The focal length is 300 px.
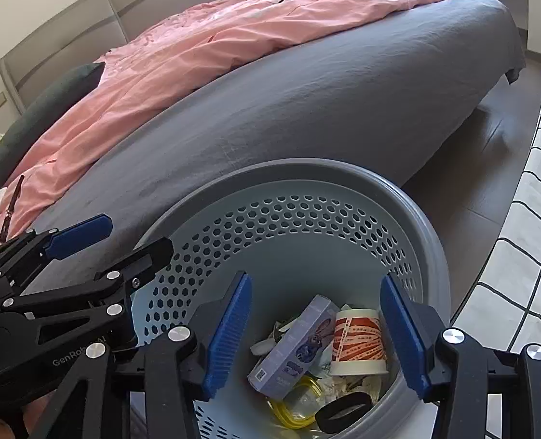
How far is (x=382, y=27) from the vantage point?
0.442 m

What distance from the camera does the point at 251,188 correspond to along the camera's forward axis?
0.969 ft

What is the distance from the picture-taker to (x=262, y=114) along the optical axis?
0.352m

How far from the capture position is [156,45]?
966mm

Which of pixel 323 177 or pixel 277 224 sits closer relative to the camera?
pixel 323 177

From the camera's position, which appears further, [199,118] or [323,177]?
[199,118]

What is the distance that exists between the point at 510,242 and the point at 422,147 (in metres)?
0.427

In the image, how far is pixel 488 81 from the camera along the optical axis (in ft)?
1.964

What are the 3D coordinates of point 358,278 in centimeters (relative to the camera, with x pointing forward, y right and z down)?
(32.0, 9.8, 6.8)

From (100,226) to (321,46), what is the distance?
0.422 meters

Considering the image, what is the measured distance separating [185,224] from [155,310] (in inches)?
3.59

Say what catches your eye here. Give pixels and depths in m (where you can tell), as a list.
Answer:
- purple box (295,351): 0.337 m
- red-and-white paper cup (358,343): 0.299 m
- grey perforated basket (317,170): 0.261 m
- black band (343,408)

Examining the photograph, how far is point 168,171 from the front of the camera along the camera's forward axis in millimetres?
330

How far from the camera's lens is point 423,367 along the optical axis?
65mm

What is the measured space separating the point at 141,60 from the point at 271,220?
544mm

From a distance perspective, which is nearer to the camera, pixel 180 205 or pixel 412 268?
pixel 412 268

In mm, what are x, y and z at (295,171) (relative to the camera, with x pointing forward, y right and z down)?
(273, 23, -45)

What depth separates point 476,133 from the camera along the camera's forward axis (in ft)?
2.811
